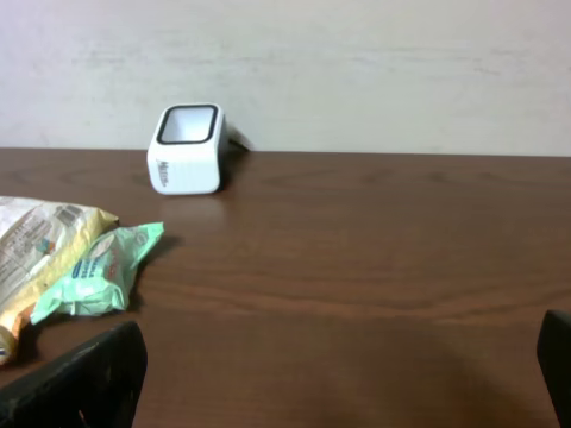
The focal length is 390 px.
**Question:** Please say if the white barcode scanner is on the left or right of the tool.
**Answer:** left

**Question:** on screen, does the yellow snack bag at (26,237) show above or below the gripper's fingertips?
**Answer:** above

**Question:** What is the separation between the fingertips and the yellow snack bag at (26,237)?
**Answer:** approx. 36 centimeters

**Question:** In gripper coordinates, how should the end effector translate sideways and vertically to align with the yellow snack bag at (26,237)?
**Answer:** left: 27 centimeters, down: 9 centimeters

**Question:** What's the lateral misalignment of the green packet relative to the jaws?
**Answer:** left: 19 centimeters

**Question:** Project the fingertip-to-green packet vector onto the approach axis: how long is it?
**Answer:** approx. 18 centimeters

